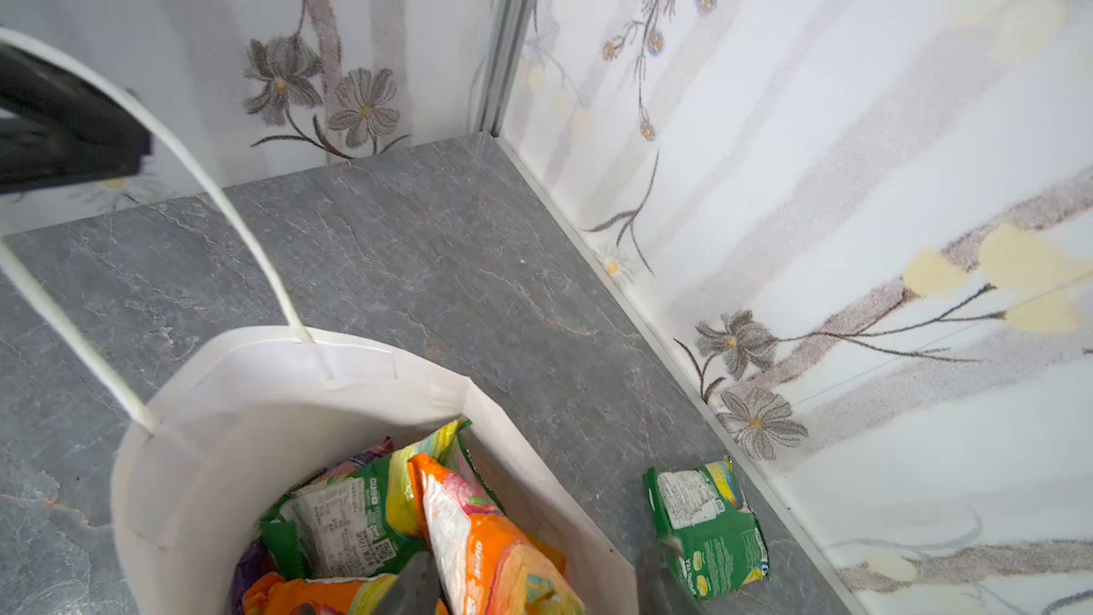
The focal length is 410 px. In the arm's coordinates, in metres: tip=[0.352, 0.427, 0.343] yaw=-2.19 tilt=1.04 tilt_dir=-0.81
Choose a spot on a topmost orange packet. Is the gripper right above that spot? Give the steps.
Topmost orange packet: at (504, 578)
Spot straight below the gripper: (458, 591)
Gap right in the picture ≈ 0.015 m
Gap up in the picture ≈ 0.003 m
Picture right, in the arm's axes = (cos(yaw), sin(yaw)) = (cos(-2.19), sin(-2.19)) = (-0.580, -0.814)
Picture up, in the arm's axes = (-sin(yaw), cos(yaw)) = (0.814, -0.580)
Move = gap right · picture right + gap up · picture up = 0.015 · (-0.580, -0.814) + 0.003 · (0.814, -0.580) = (-0.006, -0.014) m
Goal = tip + move = (0.352, 0.427) + (-0.006, -0.014) = (0.346, 0.413) m
Length of the move = √((-0.006)² + (-0.014)²) = 0.015 m
Lined up (within 0.02 m)? 0.015 < 0.02, so yes
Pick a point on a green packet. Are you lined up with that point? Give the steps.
Green packet: at (706, 529)
Spot straight below the gripper: (458, 591)
Gap right in the picture ≈ 0.289 m
Gap up in the picture ≈ 0.058 m
Picture right, in the arm's axes = (cos(yaw), sin(yaw)) = (cos(-2.19), sin(-2.19)) = (-0.580, -0.814)
Picture up, in the arm's axes = (-sin(yaw), cos(yaw)) = (0.814, -0.580)
Move = gap right · picture right + gap up · picture up = 0.289 · (-0.580, -0.814) + 0.058 · (0.814, -0.580) = (-0.120, -0.269) m
Goal = tip + move = (0.352, 0.427) + (-0.120, -0.269) = (0.232, 0.158) m
Length of the move = √((-0.120)² + (-0.269)²) = 0.295 m
Lined up (within 0.02 m)? 0.295 ≥ 0.02, so no
